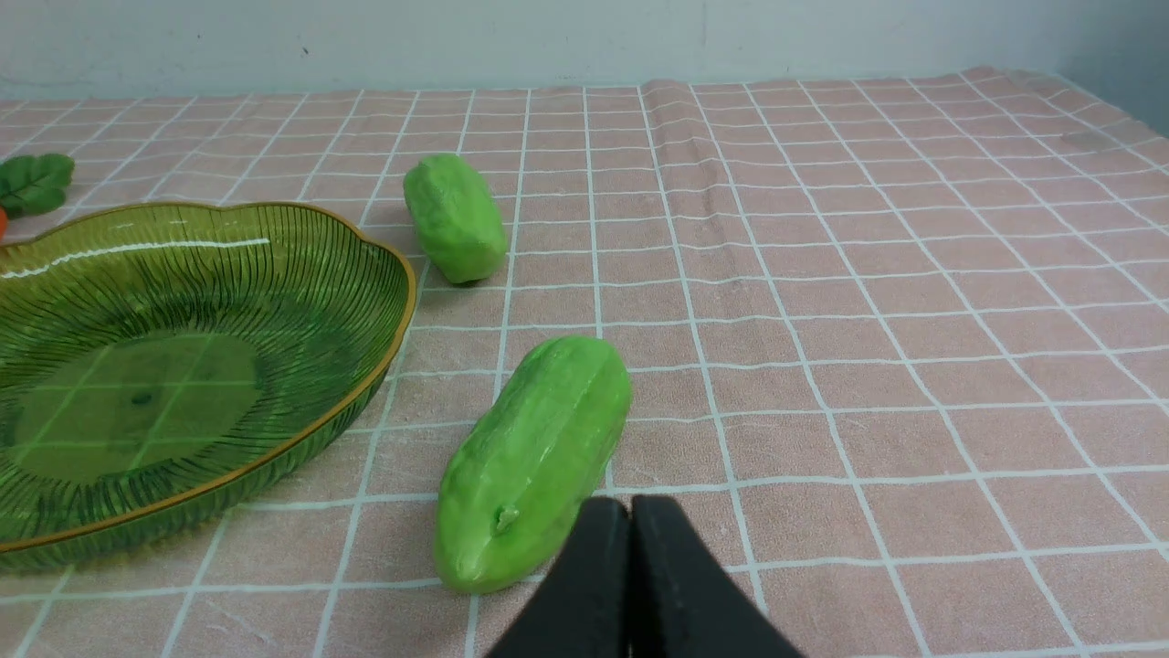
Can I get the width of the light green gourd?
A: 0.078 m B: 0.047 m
B: 0.047 m
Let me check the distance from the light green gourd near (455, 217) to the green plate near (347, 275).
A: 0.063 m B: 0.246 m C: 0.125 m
A: 0.063 m
